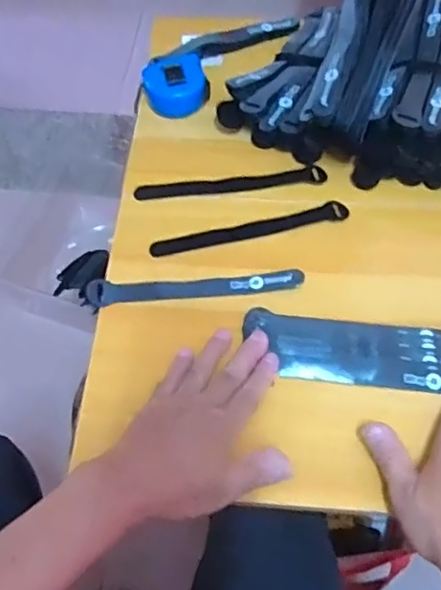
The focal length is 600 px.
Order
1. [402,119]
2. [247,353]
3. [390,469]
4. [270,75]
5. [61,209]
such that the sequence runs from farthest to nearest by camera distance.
[61,209] > [270,75] > [402,119] > [247,353] > [390,469]

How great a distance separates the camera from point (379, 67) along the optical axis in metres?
0.571

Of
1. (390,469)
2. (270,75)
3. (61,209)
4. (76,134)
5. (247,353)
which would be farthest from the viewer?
(76,134)

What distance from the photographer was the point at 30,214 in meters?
1.206

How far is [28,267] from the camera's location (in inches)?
47.13

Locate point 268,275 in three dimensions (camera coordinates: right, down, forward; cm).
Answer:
(4.4, -1.8, 56.4)

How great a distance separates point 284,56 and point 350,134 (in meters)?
0.172

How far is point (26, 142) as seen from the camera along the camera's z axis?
1332 millimetres

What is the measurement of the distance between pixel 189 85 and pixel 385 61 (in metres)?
0.210

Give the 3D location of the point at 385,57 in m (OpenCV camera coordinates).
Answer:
(0.156, -0.223, 0.572)

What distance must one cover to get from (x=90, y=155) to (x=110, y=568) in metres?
0.900

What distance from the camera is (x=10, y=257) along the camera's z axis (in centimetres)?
119.0

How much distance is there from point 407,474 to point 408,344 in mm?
123

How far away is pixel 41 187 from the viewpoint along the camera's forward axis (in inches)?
53.77

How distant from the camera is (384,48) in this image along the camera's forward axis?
57.2 centimetres

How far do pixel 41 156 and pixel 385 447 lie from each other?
1120 mm

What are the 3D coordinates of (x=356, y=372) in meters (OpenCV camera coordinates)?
(0.115, 0.065, 0.517)

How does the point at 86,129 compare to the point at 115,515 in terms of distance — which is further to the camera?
the point at 86,129

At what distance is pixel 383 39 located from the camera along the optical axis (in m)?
0.572

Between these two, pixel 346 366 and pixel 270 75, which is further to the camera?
pixel 270 75

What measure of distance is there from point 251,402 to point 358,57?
338 millimetres

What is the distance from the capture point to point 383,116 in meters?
0.576

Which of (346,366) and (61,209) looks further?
(61,209)
